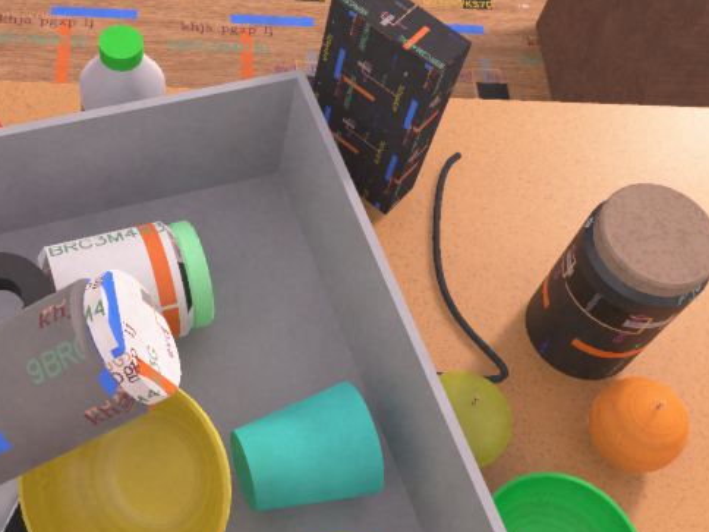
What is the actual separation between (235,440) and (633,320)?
0.272 m

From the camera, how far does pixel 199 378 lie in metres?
0.707

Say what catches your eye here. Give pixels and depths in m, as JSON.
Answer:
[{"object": "box", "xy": [384, 85], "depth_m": 0.704}, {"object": "jar", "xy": [621, 280], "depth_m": 0.655}]

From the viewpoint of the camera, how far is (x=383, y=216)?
808mm

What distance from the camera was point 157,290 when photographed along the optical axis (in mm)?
653

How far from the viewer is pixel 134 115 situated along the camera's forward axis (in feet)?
2.213

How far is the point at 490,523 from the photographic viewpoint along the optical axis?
57.3 centimetres

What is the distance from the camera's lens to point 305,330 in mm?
742

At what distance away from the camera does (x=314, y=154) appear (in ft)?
2.335

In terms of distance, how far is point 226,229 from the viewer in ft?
2.535

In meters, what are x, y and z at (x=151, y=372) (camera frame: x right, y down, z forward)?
(-0.108, 0.057, 0.526)

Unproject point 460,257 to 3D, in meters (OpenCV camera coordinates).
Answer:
(0.083, -0.007, 0.802)

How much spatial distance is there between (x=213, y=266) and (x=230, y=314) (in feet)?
0.140
